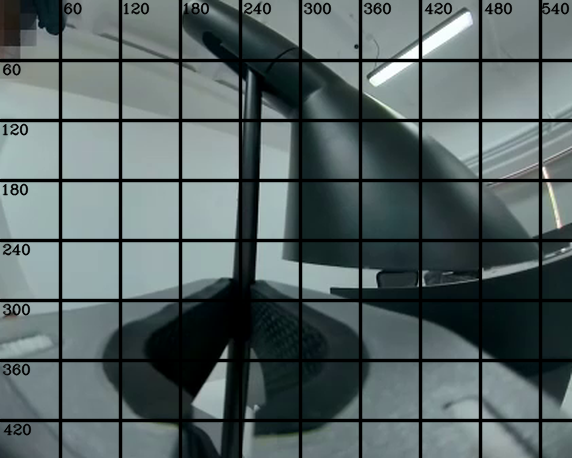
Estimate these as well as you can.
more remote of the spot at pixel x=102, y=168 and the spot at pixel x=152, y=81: the spot at pixel x=152, y=81
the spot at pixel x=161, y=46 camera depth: 1.46 m
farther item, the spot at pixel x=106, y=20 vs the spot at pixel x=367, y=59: the spot at pixel x=367, y=59
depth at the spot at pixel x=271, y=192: 2.05 m
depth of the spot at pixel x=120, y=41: 1.16 m
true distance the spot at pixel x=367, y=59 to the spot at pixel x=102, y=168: 3.07 m
